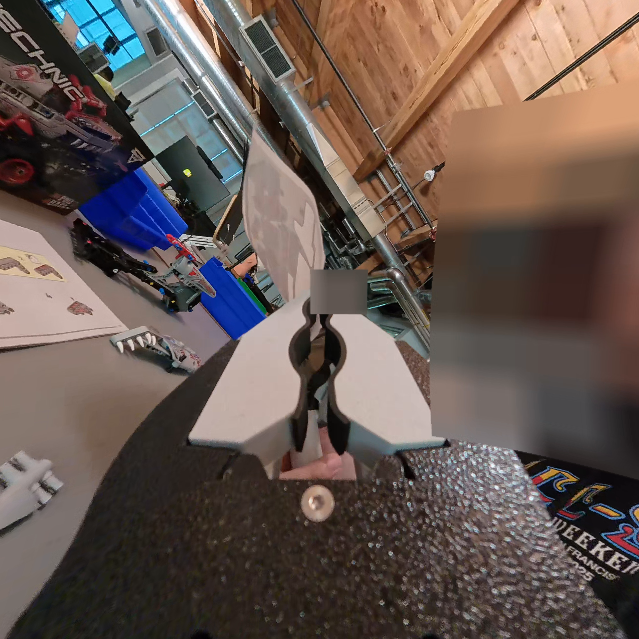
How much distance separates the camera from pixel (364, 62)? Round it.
~10 feet
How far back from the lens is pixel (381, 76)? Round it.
~10 feet
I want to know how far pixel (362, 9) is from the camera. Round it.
~9 feet
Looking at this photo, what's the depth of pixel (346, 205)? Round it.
~13 feet
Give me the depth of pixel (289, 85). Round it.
~11 feet
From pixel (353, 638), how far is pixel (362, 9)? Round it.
~14 feet
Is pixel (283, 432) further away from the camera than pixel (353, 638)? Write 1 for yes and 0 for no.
1
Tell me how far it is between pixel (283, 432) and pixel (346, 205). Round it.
~14 feet
